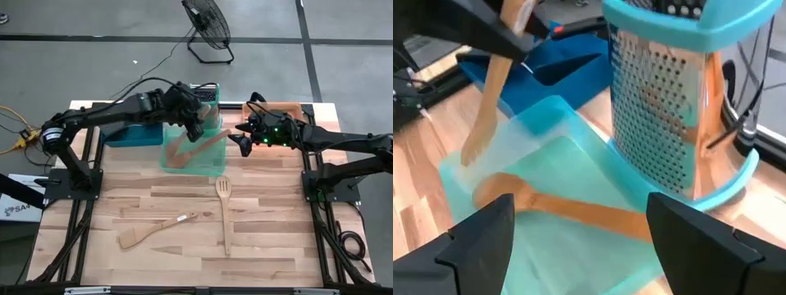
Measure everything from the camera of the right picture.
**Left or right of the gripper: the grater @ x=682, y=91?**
right

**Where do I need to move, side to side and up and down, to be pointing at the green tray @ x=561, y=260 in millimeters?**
left by 7 mm and down by 165 mm

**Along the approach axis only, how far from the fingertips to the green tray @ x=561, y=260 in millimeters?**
160 mm

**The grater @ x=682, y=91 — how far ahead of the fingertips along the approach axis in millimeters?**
121 mm

